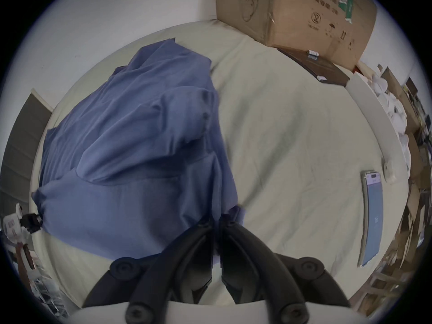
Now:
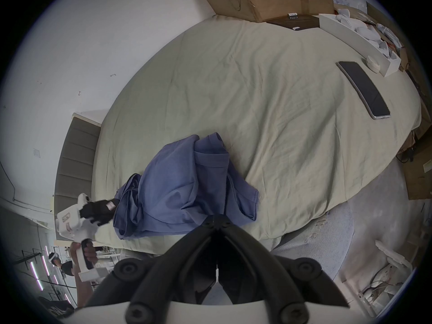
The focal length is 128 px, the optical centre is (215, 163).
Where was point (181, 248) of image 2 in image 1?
on the gripper
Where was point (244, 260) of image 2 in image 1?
on the gripper
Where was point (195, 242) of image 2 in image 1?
on the gripper
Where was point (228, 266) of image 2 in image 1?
on the gripper
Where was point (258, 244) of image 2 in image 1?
on the gripper
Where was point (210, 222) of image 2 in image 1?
on the gripper
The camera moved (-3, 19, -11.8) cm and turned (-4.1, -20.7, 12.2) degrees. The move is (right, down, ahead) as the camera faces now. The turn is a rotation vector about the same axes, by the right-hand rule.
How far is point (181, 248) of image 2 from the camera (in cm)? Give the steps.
In image 1: it moves with the camera, so can't triangulate
Depth ≈ 6.2 cm
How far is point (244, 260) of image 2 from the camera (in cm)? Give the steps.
In image 1: it moves with the camera, so can't triangulate
Depth ≈ 5.6 cm
